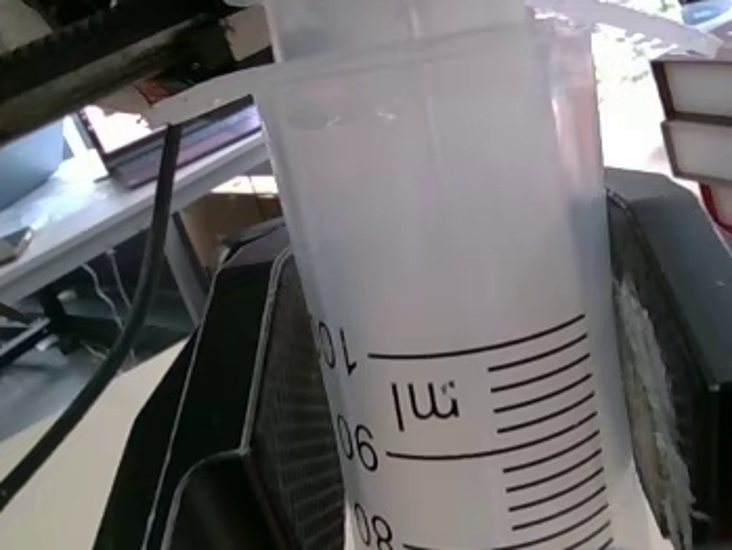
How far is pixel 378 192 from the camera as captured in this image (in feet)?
0.246

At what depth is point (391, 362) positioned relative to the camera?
8.0 centimetres

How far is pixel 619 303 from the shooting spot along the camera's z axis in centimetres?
8.2

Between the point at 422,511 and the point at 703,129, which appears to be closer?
the point at 422,511

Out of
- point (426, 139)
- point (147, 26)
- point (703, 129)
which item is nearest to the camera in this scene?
point (426, 139)

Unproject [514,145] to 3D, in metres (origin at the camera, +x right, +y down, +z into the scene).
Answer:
(0.014, -0.012, 0.075)

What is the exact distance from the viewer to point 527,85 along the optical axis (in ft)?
0.240

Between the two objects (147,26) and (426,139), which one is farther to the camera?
(147,26)

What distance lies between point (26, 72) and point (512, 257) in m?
0.066

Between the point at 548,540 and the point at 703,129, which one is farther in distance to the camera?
the point at 703,129

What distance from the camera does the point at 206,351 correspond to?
0.245 feet

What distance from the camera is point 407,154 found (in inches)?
2.89

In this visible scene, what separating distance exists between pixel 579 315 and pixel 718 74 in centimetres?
41.7

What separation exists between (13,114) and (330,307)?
5.2 cm

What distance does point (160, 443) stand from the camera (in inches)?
2.61

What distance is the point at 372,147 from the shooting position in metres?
0.074

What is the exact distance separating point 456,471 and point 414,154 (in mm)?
31

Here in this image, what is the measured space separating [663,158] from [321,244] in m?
0.577

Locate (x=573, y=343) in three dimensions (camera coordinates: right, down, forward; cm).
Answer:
(2.0, 0.6, 8.1)

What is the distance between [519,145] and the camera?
0.075 metres

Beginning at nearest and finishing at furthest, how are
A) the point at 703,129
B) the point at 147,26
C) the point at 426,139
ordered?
1. the point at 426,139
2. the point at 147,26
3. the point at 703,129

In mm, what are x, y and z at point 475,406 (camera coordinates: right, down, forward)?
(10, 12, 80)

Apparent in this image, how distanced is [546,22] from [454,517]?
0.157ft
